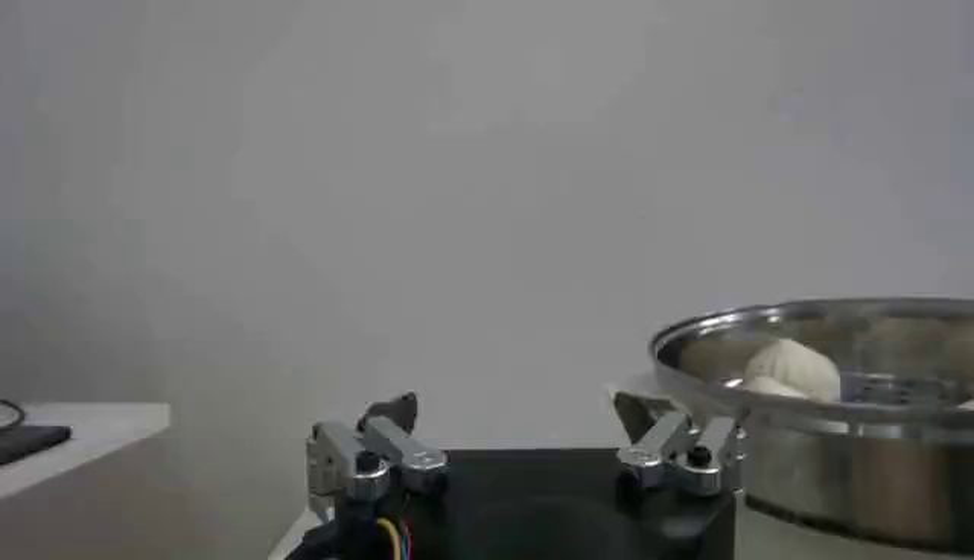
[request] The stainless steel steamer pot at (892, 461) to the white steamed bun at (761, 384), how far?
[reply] I get 135 mm.
